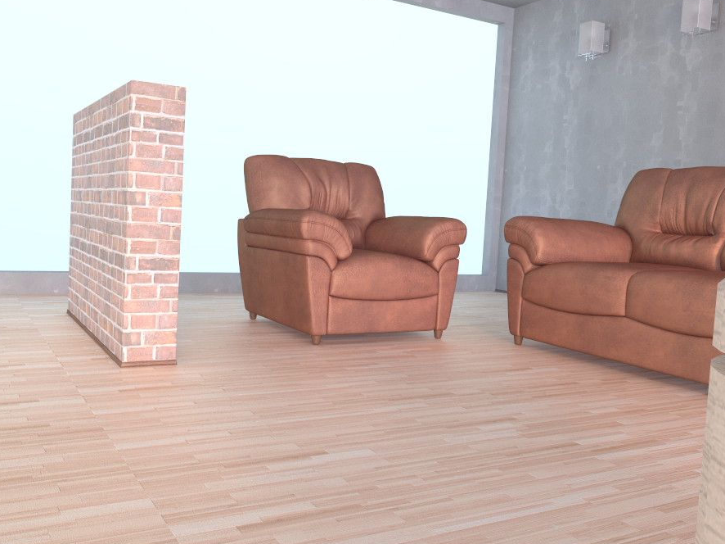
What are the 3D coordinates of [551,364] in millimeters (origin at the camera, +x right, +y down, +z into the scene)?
(845, 410, 3227)

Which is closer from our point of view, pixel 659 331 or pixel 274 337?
pixel 659 331

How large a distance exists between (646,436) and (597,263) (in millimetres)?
1264

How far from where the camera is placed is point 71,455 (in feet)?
5.81

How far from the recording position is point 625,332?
3057 mm

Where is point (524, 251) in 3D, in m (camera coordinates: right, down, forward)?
(0.81, -0.10, 3.61)

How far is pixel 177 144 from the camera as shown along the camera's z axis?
274 cm

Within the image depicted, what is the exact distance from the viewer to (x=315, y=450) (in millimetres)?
1899

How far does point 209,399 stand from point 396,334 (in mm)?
1608

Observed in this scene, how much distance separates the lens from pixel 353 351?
129 inches

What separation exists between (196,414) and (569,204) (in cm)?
422

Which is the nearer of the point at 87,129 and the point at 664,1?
the point at 87,129

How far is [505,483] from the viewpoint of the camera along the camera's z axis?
1.73 metres

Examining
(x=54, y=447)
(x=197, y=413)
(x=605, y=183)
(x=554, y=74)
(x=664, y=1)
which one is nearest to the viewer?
(x=54, y=447)

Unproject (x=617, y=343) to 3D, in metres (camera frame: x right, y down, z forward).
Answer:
(1.09, 0.31, 3.09)

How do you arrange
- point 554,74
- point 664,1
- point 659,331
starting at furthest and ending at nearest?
point 554,74, point 664,1, point 659,331

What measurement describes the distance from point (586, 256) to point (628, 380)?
860mm

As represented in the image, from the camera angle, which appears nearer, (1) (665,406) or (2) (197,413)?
(2) (197,413)

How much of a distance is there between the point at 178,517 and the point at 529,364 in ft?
6.78

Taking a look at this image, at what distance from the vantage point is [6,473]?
5.37 feet

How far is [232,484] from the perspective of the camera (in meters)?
1.64

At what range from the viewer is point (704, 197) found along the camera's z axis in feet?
11.6

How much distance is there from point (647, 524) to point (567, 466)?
35 cm
